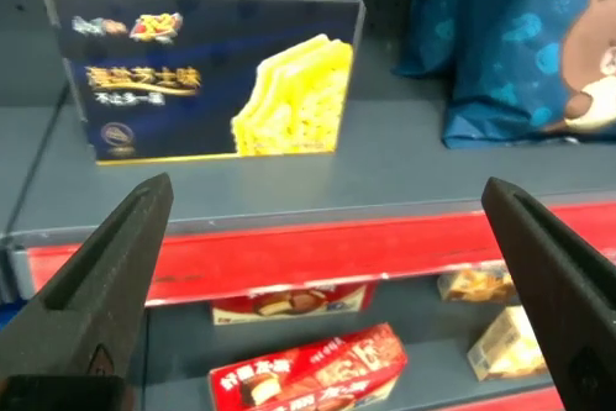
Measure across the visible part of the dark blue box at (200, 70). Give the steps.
Real size: about 16.8 cm
Edges: (66, 70), (351, 70)
Size in the image = 351 - 66 = 285 px
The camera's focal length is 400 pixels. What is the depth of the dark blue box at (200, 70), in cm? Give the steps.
Depth = focal length * real size / size in the image = 400 * 16.8 / 285 = 23.6 cm
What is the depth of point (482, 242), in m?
0.28
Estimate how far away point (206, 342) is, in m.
0.63
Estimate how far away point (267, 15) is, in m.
0.22
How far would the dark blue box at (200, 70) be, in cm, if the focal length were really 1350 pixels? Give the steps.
Depth = focal length * real size / size in the image = 1350 * 16.8 / 285 = 79.6 cm
